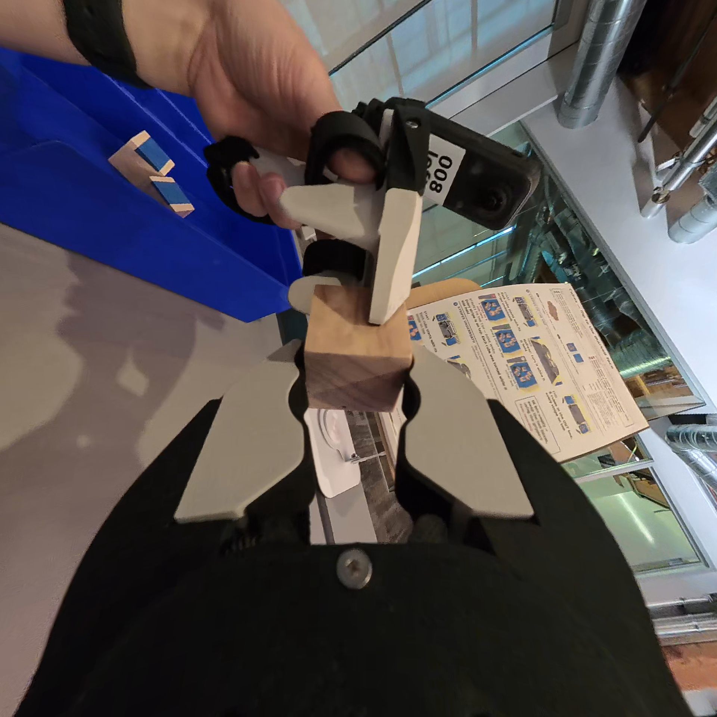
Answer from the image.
Between the spot at [639, 489] and the spot at [648, 298], the one lying at greater depth is the spot at [639, 489].
The straight-line distance between the spot at [639, 489] and the spot at [58, 226] is 5.54 meters.
The spot at [58, 226] is at a depth of 0.23 meters.
The spot at [347, 332] has a depth from the camera of 0.11 meters.
